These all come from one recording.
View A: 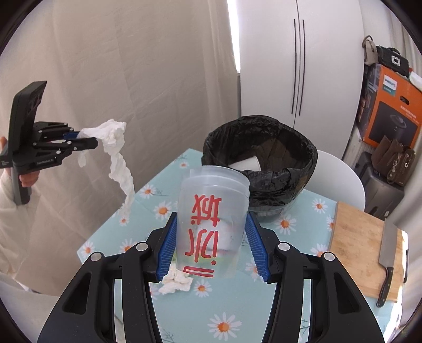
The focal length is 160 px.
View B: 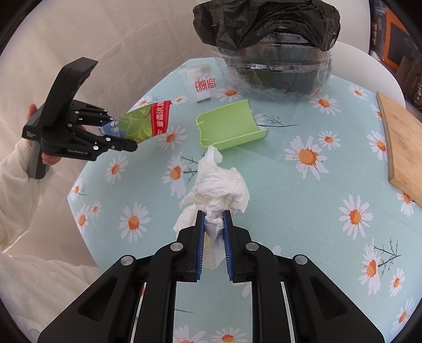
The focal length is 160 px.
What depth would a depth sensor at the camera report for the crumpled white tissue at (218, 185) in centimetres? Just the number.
11.4

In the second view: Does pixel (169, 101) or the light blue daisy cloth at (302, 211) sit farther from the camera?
pixel (169, 101)

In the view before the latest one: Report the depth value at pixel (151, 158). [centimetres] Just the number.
78.2

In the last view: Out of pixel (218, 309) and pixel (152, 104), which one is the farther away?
pixel (152, 104)

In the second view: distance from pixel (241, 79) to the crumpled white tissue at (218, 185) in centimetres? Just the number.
20.3

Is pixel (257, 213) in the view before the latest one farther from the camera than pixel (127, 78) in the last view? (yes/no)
no

